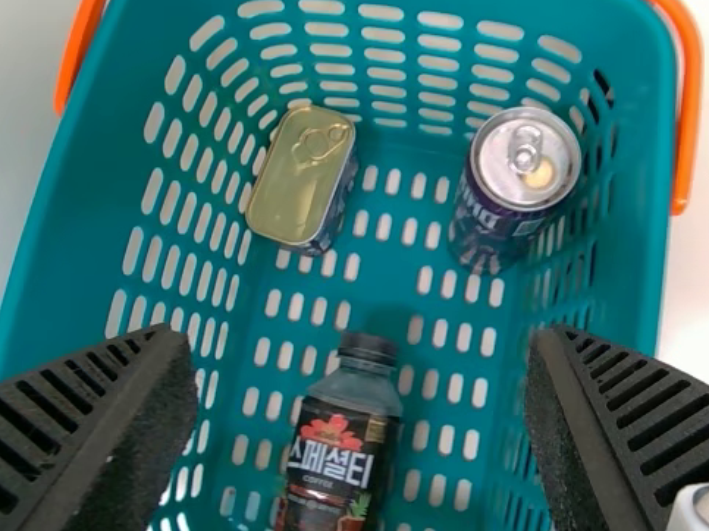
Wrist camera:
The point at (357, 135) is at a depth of 44.3 centimeters.
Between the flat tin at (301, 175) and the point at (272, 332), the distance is 11.8 centimeters.
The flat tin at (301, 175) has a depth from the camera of 40.0 centimeters.
